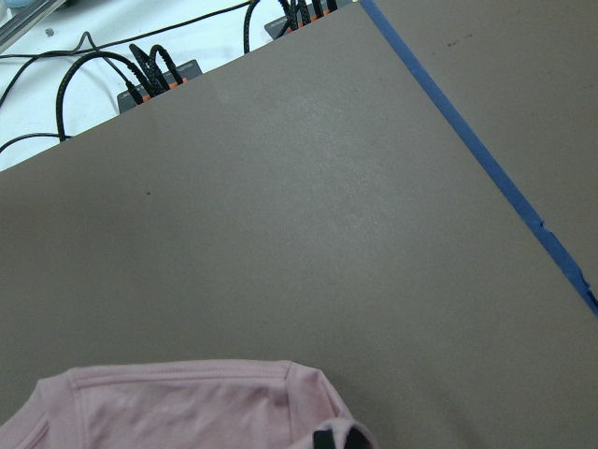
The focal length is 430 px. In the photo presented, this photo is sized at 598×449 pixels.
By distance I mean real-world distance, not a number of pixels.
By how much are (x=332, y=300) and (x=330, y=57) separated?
0.191 meters

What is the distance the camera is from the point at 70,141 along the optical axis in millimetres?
336

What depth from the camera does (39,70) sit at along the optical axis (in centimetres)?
51.6

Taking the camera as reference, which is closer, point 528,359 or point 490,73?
point 528,359

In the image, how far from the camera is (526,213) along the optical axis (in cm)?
27.0

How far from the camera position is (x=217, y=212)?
0.297 metres

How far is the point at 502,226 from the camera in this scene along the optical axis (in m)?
0.268

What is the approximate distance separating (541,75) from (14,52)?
58.0 centimetres

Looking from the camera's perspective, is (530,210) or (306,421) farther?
(530,210)

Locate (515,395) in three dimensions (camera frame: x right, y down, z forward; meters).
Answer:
(0.116, 0.093, 0.232)

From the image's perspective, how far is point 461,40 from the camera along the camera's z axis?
327 millimetres

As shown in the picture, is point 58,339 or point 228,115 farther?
point 228,115

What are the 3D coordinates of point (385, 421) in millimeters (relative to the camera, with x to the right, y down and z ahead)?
(46, 108, 235)

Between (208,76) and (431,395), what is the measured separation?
27.8 cm

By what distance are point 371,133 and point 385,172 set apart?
3.3 centimetres

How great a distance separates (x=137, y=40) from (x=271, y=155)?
0.311m

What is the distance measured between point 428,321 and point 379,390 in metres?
0.049

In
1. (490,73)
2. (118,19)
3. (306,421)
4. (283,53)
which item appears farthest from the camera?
(118,19)

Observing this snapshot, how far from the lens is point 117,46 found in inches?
20.11

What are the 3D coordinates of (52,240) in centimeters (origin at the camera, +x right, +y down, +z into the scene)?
(-17.4, 1.3, 30.4)

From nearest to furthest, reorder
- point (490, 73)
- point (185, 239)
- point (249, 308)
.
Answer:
1. point (249, 308)
2. point (185, 239)
3. point (490, 73)

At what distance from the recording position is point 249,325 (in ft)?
0.865

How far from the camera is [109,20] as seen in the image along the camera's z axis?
0.529m
